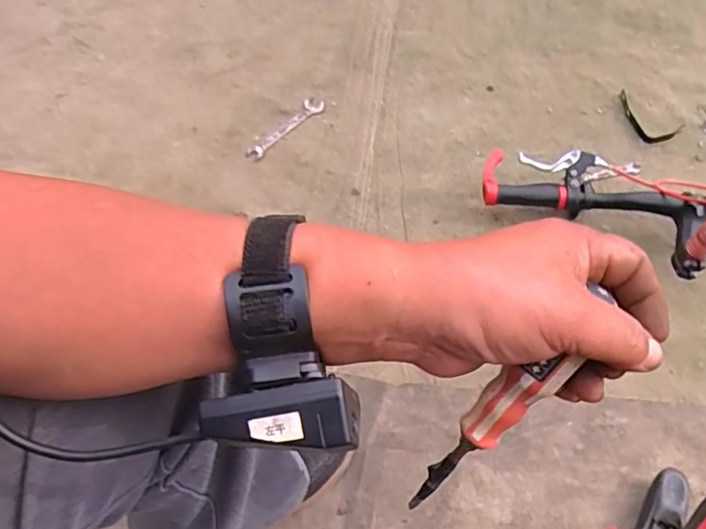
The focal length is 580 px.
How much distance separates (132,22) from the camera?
41.68 inches

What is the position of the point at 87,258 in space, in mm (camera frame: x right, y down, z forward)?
(-111, -2, 254)

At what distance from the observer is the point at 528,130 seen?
2.915 ft

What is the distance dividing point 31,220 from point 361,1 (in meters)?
0.887

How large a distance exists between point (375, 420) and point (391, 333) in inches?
20.58

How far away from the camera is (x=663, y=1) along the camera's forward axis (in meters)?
0.957

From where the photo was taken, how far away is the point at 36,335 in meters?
0.252

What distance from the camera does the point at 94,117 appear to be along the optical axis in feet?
3.296

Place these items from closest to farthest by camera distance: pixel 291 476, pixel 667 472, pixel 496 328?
pixel 496 328 < pixel 291 476 < pixel 667 472

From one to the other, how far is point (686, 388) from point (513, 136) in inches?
17.02

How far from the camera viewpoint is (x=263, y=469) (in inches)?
21.74

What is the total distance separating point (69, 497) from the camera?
33.3cm

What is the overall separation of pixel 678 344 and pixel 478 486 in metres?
0.322

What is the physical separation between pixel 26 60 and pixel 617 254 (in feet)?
3.620

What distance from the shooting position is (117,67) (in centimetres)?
104.4

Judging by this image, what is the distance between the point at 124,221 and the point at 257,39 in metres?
0.866

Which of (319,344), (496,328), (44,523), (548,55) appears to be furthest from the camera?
(548,55)

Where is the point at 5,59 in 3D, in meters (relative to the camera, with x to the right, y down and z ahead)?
(-0.597, -0.351, 1.069)

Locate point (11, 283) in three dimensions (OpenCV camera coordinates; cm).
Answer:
(-13.8, 0.8, 24.4)

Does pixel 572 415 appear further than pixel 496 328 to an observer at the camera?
Yes

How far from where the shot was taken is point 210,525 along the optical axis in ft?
1.823

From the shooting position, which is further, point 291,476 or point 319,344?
point 291,476

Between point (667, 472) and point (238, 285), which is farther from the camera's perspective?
point (667, 472)
